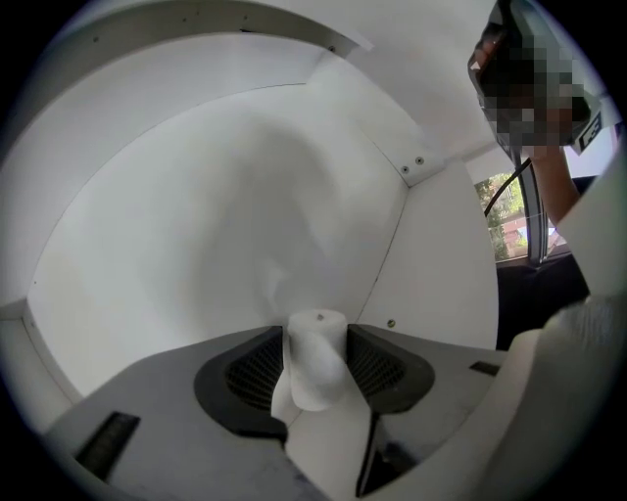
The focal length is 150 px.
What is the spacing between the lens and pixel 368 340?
6.7cm

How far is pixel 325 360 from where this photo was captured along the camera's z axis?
7.5 centimetres

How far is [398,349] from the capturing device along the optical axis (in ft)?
0.167

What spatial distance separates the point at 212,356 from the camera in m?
0.044

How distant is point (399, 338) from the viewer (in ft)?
0.204

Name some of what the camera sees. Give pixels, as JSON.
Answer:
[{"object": "bare drawer floor", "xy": [196, 225]}, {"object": "small white cylinder", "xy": [315, 354]}]

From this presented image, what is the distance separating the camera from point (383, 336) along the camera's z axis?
0.067 meters

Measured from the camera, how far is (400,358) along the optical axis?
0.046 m
